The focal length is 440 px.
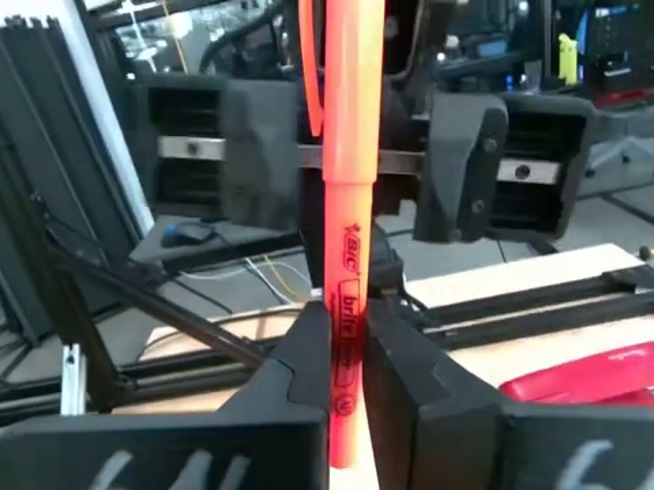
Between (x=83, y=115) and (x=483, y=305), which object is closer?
(x=483, y=305)

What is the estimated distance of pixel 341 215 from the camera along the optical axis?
0.10 metres

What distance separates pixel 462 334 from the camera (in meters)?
0.56

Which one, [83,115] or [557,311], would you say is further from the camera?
[83,115]

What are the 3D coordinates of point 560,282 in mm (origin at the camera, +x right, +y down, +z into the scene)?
(328, 53, 635)

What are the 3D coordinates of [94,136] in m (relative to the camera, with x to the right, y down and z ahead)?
(-1.603, -0.748, 2.949)

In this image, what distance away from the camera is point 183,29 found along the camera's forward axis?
10.463 feet

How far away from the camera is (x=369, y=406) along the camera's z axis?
0.313 ft

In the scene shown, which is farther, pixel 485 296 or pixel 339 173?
pixel 485 296

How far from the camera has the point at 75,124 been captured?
9.262 ft

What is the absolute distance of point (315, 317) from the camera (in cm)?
9.5

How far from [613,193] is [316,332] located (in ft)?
11.03

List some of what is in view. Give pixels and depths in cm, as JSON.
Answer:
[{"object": "red stapler-like bar", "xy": [604, 377], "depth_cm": 41.6}]

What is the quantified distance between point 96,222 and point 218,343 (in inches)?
109.66

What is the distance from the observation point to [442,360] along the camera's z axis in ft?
0.24

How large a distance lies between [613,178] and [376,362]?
3587 millimetres

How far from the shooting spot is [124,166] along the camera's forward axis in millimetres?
3190
